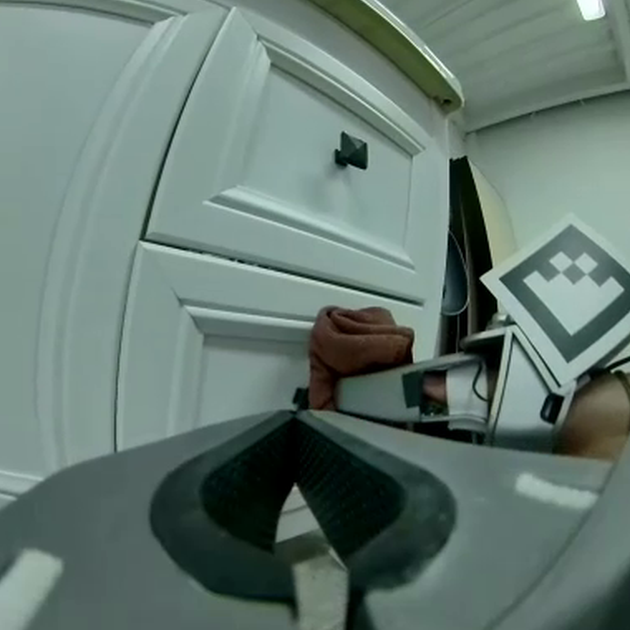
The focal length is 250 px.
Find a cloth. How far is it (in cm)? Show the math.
Position in the image: (350, 342)
Edge pixels: (310, 358), (411, 358)
Size in the image = 411 − 310 = 101 px
Real size ≈ 6.8 cm
Depth = focal length × real size ÷ size in the image = 250 × 6.8 ÷ 101 = 16.8 cm
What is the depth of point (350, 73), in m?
0.210
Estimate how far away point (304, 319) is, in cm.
19.2
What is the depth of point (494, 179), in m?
2.039
